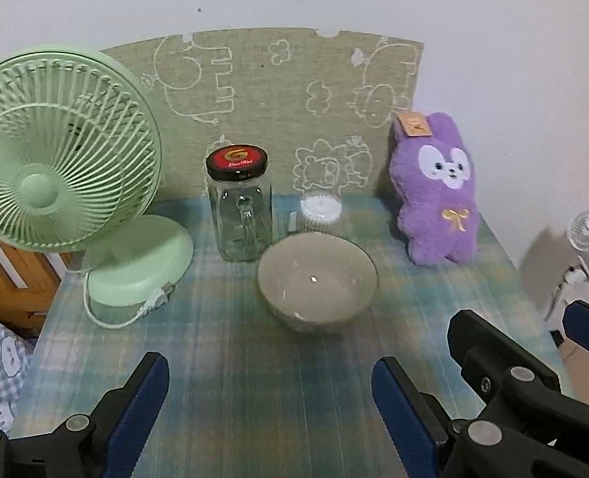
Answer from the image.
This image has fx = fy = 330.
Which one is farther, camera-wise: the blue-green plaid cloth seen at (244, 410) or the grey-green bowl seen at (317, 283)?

the grey-green bowl

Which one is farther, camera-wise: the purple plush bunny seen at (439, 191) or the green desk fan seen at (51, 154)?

the purple plush bunny

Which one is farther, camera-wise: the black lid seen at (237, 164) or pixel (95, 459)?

the black lid seen at (237, 164)

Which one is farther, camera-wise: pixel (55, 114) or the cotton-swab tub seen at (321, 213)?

the cotton-swab tub seen at (321, 213)

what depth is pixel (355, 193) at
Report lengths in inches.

21.8 in

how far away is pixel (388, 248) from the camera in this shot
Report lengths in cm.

47.4 cm

